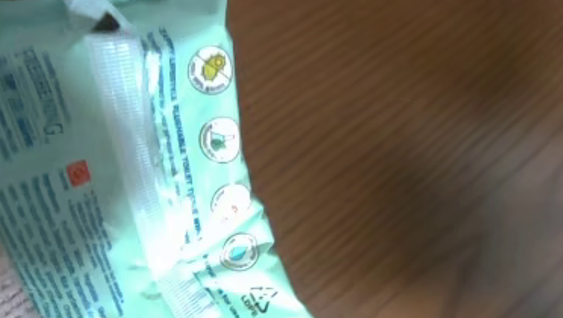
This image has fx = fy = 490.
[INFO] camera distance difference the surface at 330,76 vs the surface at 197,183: 53 mm
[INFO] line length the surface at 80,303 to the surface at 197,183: 41 mm
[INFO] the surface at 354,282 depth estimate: 197 mm
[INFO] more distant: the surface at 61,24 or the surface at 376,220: the surface at 376,220
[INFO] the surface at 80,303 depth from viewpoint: 115 mm
